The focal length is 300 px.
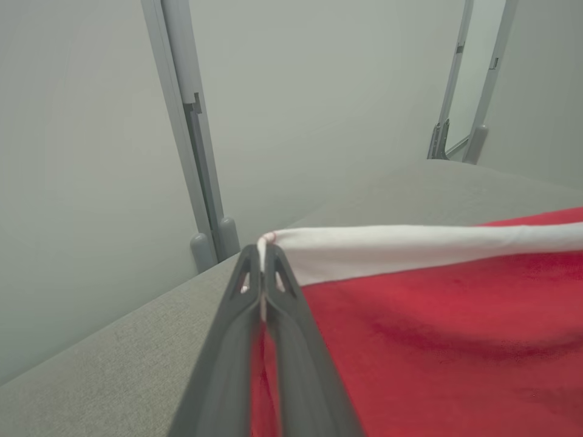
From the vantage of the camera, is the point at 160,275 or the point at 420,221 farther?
the point at 160,275

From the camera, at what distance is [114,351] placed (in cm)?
24.5

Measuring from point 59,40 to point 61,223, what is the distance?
0.245 m

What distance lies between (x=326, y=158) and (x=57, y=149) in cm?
59.9

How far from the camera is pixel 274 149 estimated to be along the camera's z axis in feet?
2.214

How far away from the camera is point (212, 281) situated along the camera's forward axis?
0.321 m

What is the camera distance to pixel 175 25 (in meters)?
0.449

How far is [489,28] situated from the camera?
3.171 ft

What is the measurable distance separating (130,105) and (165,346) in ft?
1.183

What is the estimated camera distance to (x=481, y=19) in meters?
0.979

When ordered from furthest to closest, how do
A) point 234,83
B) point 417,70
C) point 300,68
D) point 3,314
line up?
1. point 417,70
2. point 300,68
3. point 234,83
4. point 3,314

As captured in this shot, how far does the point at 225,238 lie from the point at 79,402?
0.468 meters

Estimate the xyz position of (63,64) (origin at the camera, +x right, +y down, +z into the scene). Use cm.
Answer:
(-28.9, -19.8, 35.6)

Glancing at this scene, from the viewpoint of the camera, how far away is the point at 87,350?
9.76 inches

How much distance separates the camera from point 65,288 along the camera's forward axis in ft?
1.454

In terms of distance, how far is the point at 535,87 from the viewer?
932 mm

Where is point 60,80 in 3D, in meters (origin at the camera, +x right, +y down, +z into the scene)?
(-0.296, -0.179, 0.359)

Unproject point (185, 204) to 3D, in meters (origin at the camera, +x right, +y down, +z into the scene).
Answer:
(-0.202, -0.028, 0.559)

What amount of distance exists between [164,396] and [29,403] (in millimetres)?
114

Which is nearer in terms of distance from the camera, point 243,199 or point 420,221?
point 420,221

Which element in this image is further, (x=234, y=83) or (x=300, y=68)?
(x=300, y=68)

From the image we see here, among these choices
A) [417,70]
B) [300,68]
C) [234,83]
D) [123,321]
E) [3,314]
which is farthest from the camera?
[417,70]

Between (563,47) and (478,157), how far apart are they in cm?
37.8
